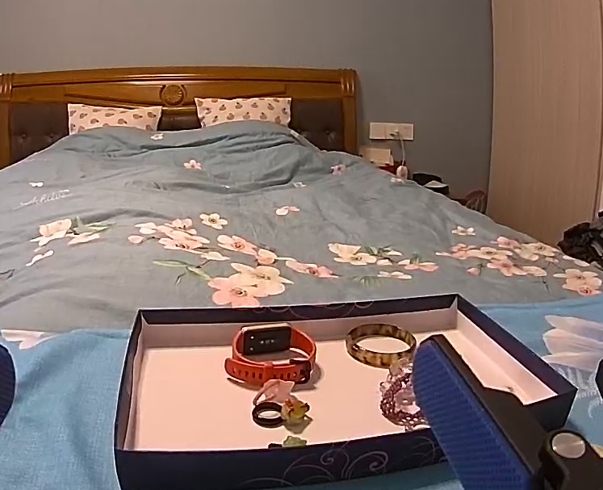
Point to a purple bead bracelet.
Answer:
(397, 401)

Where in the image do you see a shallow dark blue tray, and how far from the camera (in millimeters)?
(272,470), 252 millimeters

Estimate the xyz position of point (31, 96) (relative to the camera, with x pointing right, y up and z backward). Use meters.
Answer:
(-1.297, 0.716, -2.079)

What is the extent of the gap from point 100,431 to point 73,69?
7.681 feet

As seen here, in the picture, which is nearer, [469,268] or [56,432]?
[56,432]

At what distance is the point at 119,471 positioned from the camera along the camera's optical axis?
0.765 feet

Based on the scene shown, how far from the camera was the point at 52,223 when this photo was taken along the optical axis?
3.049ft

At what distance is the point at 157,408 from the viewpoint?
0.320 m

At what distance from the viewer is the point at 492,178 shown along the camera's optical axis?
2747mm

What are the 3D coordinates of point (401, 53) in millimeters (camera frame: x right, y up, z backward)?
(560, 993, -2475)

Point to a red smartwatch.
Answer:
(272, 354)

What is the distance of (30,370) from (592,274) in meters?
0.953

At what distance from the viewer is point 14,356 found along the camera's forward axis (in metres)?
0.348

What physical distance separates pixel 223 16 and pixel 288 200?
134.5 cm

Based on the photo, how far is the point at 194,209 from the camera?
3.600 ft

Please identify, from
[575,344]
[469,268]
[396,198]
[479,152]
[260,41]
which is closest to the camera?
[575,344]

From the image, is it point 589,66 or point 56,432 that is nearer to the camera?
point 56,432

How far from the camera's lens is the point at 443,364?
0.105 meters

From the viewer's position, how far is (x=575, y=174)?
2031 mm

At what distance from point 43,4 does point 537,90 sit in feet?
8.350

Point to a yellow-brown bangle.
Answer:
(381, 345)
